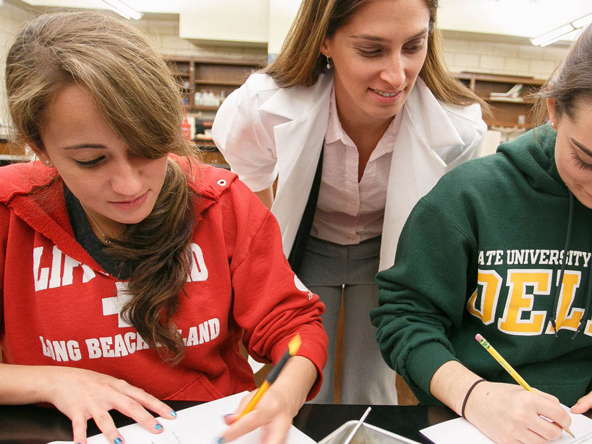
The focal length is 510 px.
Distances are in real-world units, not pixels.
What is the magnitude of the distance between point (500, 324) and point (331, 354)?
552 millimetres

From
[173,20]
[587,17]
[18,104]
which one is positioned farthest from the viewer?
[173,20]

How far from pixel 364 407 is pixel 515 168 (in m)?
0.53

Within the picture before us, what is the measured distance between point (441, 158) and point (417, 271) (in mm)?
481

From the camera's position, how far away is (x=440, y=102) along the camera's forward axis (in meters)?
1.28

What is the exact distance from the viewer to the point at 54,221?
33.0 inches

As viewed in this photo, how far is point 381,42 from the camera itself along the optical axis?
105 centimetres

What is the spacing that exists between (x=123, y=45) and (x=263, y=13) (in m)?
5.99

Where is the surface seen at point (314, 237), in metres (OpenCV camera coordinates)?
(0.06, 0.04, 1.43)

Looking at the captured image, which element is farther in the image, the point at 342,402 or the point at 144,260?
the point at 342,402

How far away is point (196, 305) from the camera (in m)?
0.87

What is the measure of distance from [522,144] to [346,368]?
74 centimetres

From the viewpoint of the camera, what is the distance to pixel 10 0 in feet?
21.8

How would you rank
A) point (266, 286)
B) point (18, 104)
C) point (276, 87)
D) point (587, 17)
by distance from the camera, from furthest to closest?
1. point (587, 17)
2. point (276, 87)
3. point (266, 286)
4. point (18, 104)

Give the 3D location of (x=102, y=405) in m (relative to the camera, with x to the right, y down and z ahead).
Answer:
(-0.24, 0.23, 0.67)

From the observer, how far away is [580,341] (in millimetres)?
874

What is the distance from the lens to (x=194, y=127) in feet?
18.5

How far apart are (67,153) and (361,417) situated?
0.53 m

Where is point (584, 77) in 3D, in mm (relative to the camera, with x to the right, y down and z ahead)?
(430, -216, 709)

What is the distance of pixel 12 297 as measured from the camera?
848 millimetres

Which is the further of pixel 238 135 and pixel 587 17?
pixel 587 17

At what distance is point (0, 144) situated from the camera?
9.74 ft

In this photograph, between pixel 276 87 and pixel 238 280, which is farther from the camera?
pixel 276 87
